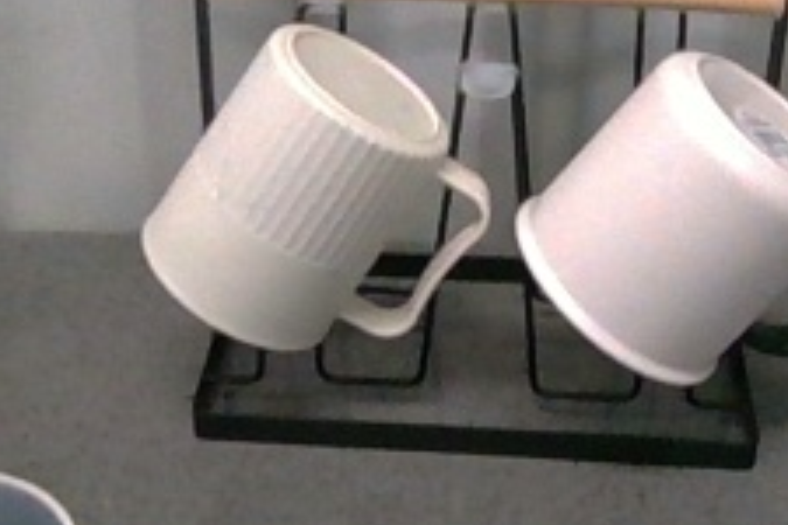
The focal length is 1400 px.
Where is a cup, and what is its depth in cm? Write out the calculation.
Pixel: (323, 152)
Endpoints: (239, 341), (412, 82)
Size in pixels = √((412 - 239)² + (341 - 82)²) = 311 px
Actual size ≈ 11.5 cm
Depth = focal length · actual size / size in pixels = 1400 · 11.5 / 311 = 51.8 cm
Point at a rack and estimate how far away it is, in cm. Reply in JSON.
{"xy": [495, 379], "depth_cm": 60.0}
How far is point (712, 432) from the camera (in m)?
0.568
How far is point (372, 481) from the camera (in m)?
0.544
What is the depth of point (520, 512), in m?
0.530
